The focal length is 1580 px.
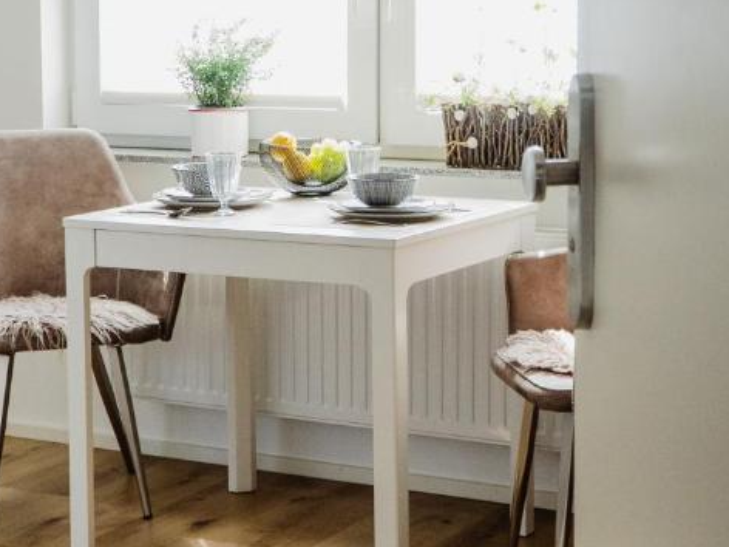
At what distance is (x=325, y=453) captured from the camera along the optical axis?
431 cm

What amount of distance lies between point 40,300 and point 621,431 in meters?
3.09

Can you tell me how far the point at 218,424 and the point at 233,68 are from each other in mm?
1009

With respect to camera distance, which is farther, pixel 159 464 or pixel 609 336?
pixel 159 464

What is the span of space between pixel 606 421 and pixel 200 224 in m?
2.39

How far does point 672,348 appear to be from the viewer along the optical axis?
90 centimetres

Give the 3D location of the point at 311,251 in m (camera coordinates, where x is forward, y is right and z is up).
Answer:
(3.36, -0.11, 0.05)

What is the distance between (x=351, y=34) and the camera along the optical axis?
4217 mm

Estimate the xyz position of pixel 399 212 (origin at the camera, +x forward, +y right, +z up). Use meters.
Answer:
(3.52, 0.08, 0.14)

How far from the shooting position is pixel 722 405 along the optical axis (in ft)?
2.55

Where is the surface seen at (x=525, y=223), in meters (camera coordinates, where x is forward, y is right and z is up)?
(3.89, 0.39, 0.12)

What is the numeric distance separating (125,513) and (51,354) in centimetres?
79

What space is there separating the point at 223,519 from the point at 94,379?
0.59 m

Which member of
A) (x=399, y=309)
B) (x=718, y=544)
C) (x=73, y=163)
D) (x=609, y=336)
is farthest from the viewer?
(x=73, y=163)

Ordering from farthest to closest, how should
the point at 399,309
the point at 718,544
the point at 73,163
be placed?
the point at 73,163
the point at 399,309
the point at 718,544

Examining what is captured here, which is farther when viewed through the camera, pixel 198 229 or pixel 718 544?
pixel 198 229

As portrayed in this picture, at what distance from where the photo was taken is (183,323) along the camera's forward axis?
4393 millimetres

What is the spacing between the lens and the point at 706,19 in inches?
30.7

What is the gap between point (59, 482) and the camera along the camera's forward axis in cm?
422

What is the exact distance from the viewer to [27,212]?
13.5ft

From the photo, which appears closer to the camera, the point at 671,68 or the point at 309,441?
the point at 671,68

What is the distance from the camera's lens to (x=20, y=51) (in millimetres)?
4496

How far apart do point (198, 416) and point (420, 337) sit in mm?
767
